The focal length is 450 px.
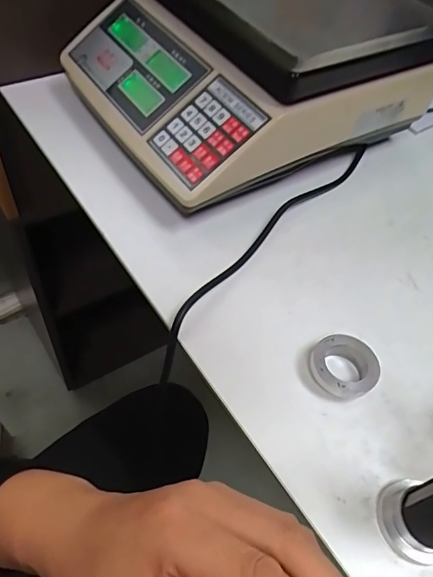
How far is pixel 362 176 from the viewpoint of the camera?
1.664 feet

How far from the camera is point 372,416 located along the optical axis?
332 mm

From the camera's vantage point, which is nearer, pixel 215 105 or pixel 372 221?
pixel 215 105

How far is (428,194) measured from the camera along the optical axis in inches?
19.79

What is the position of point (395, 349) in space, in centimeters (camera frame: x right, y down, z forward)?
(14.5, 5.1, 37.4)

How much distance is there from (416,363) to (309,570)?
0.232 metres

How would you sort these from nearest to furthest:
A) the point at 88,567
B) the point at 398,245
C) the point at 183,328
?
the point at 88,567 < the point at 183,328 < the point at 398,245

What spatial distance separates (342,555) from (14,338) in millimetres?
1077

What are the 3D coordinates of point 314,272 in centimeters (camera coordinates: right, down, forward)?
(8.7, -1.4, 41.0)

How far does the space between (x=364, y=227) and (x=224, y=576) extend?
14.26 inches

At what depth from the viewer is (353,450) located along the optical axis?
0.313 metres

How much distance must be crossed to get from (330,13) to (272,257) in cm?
50.2

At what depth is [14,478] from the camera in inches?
9.91

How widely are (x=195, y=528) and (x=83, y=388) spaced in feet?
3.163

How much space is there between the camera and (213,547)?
174 millimetres

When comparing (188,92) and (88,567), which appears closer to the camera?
(88,567)

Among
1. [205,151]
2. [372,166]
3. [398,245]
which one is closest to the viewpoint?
[205,151]

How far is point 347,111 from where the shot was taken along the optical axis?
0.432 meters

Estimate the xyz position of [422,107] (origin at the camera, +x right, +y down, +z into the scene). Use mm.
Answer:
(216, -189, 503)

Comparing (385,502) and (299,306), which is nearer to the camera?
(385,502)

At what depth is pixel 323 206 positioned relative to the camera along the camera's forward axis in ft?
1.517

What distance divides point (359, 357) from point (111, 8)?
0.446m

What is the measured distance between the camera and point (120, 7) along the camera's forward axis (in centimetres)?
50.8
